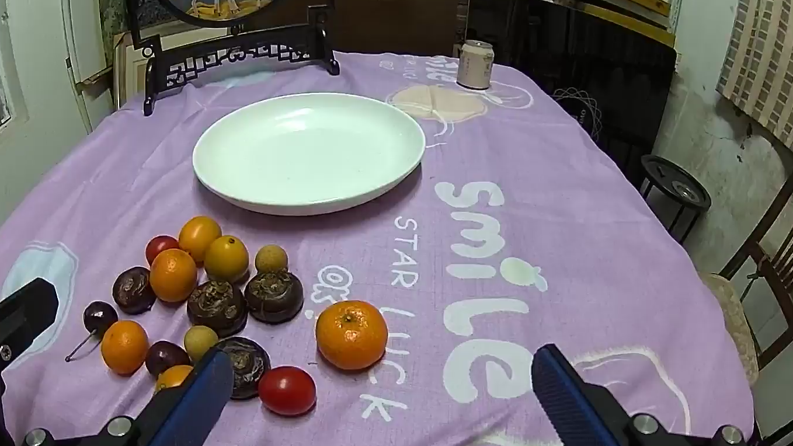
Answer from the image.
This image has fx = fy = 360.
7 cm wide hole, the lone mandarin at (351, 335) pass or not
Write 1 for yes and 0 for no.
1

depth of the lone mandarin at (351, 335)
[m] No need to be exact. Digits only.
0.21

